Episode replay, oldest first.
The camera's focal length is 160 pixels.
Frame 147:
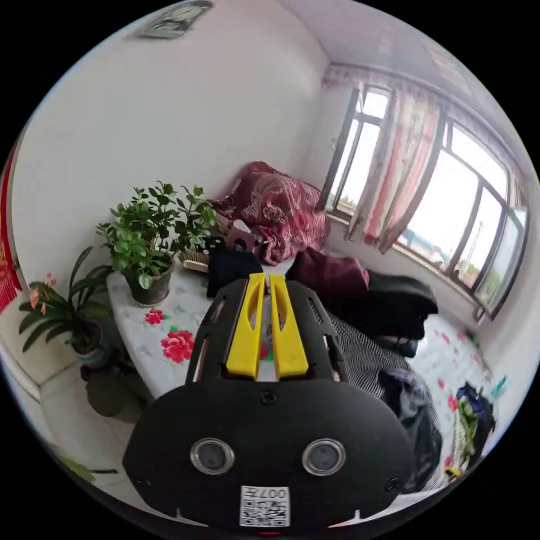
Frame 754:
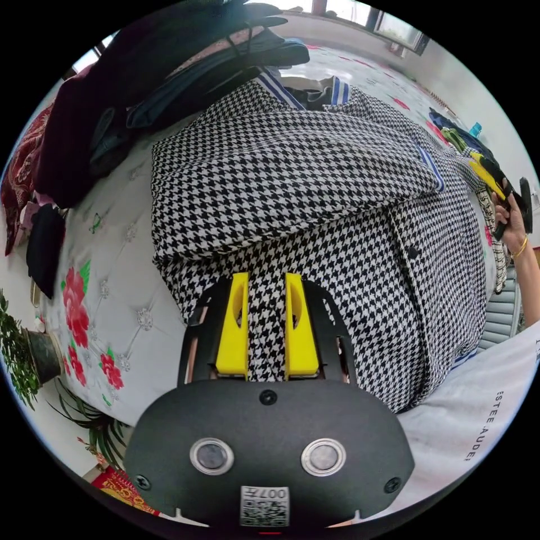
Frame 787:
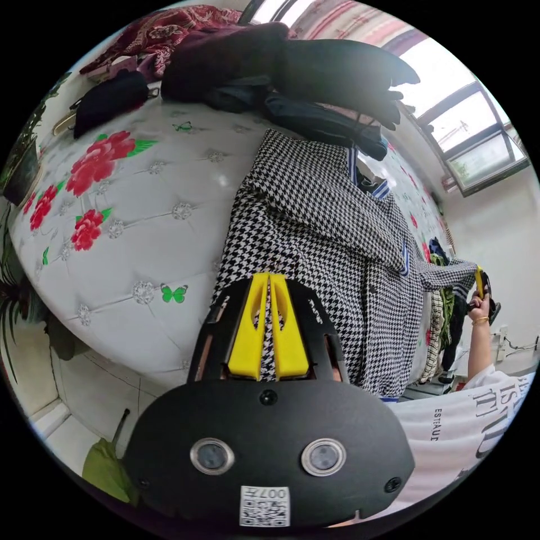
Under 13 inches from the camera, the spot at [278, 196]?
Yep
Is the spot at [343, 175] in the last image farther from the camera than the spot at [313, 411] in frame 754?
Yep
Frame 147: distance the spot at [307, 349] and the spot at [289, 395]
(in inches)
1.1
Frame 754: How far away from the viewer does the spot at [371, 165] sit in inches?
6.0
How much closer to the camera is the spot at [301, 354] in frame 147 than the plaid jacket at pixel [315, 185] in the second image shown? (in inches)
3.3
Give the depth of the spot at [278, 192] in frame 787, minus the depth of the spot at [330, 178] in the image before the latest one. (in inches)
3.3
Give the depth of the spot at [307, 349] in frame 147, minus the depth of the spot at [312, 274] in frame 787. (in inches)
-7.0
